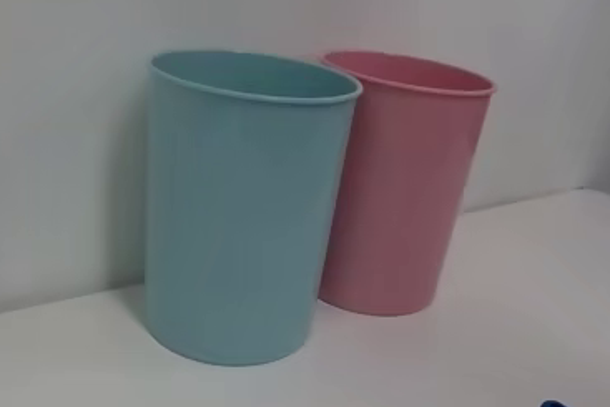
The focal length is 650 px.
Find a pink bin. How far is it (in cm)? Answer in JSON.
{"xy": [404, 183], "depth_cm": 56.5}
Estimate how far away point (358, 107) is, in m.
0.554
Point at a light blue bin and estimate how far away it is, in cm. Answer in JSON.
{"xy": [248, 206], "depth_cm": 46.3}
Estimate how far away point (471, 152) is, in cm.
58.2
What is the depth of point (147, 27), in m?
0.526
